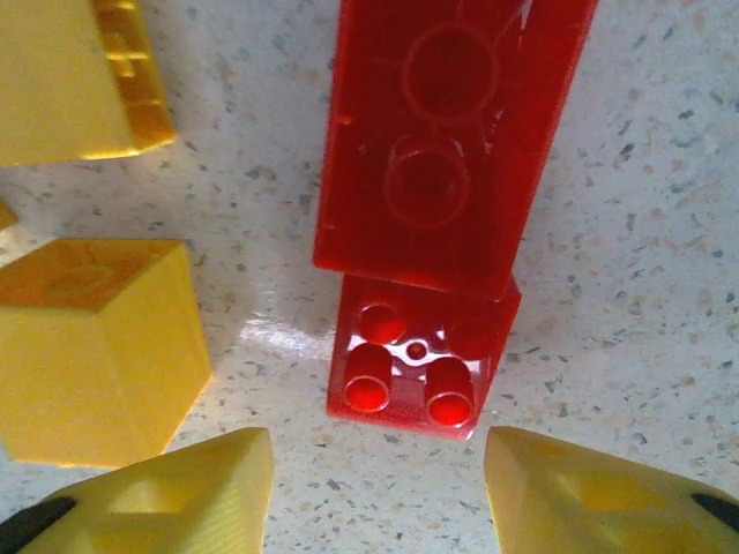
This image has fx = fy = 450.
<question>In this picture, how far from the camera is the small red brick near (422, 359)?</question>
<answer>That's 8.4 centimeters.</answer>
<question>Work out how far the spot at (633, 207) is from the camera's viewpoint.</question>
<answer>Approximately 8.8 centimeters.</answer>
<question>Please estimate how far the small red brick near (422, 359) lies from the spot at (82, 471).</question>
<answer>Close to 12.7 centimeters.</answer>
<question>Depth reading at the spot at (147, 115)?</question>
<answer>About 8.2 centimeters.</answer>
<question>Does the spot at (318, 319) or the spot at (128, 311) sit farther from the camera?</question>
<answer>That would be the spot at (318, 319).</answer>
